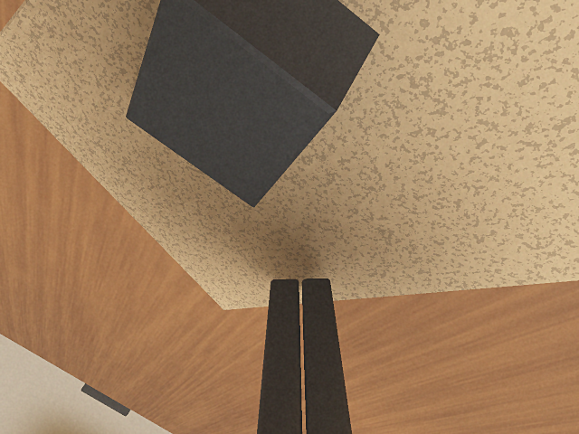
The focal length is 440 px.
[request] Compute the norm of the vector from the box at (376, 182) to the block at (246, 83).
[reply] ~44 millimetres.
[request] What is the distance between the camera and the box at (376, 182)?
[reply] ~90 millimetres.
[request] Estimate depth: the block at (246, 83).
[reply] ~55 millimetres.
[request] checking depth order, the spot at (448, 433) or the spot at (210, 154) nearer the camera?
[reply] The spot at (210, 154).
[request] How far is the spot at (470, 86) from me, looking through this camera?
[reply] ~70 millimetres.
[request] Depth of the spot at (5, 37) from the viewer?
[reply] ~101 millimetres.
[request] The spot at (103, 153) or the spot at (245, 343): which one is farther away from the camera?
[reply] The spot at (245, 343).
